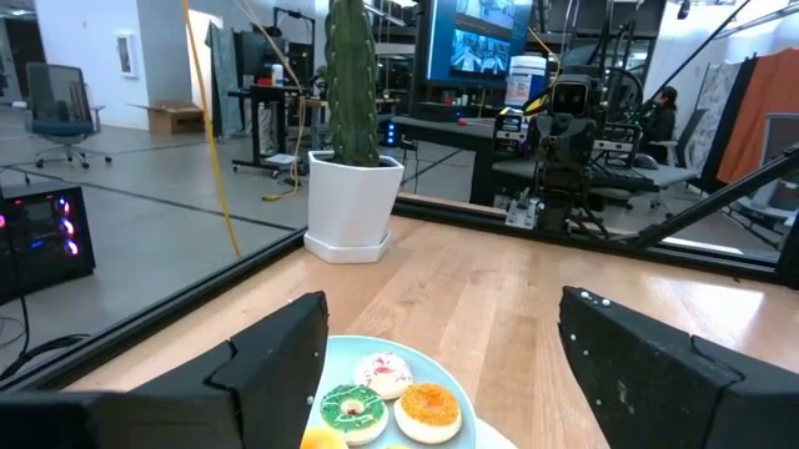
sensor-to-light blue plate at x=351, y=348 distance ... 366 mm
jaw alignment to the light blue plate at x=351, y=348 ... left: 58 mm / down: 172 mm
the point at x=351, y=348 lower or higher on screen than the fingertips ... lower
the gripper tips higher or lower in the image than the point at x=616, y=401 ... higher
